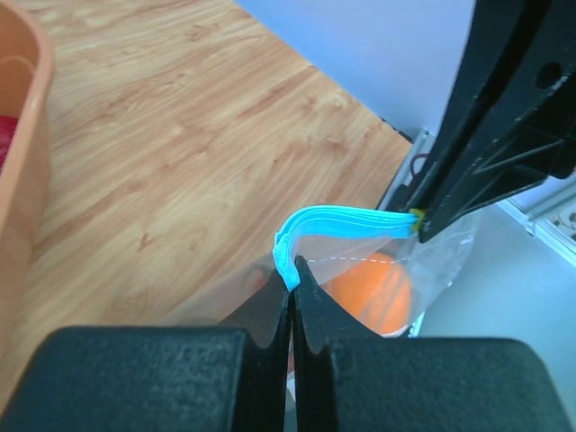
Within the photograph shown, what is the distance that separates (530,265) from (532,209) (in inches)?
5.84

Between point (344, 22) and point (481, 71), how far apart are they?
0.631 metres

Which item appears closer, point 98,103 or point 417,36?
point 98,103

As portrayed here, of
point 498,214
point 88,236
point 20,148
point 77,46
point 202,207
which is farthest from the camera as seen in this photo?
point 498,214

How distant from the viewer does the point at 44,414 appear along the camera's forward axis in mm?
29

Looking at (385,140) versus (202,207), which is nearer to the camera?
(202,207)

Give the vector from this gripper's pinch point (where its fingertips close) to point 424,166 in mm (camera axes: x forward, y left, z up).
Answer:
(13, -61, 44)

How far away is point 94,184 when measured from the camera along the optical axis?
0.395m

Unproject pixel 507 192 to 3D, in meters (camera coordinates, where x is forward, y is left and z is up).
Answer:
(0.176, -0.107, 0.013)

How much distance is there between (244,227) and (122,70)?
292 mm

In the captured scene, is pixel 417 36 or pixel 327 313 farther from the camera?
pixel 417 36

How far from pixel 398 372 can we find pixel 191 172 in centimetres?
45.6

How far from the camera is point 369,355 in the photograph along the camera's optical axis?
3.2 cm

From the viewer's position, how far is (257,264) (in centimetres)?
42.9

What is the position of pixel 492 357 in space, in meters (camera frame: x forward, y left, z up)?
(0.032, -0.018, -0.013)

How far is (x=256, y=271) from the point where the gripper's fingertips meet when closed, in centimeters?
28.2

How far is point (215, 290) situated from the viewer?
0.391 meters

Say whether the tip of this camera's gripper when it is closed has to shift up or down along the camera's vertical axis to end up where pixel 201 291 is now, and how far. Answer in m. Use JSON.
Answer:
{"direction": "down", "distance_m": 0.059}

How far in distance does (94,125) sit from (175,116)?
105mm

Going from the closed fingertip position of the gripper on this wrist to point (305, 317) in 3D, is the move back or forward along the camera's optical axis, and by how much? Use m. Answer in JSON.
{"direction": "back", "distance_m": 0.064}

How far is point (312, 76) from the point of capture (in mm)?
681

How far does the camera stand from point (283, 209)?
0.488 metres

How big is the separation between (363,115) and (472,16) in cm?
55.4

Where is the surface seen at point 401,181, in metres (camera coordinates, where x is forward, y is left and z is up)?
(0.624, -0.191, 0.066)

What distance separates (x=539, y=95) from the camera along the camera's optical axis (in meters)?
0.133

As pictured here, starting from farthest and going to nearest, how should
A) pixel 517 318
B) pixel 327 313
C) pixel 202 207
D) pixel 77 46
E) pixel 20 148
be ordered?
pixel 517 318, pixel 77 46, pixel 202 207, pixel 20 148, pixel 327 313

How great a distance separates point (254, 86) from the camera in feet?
1.956
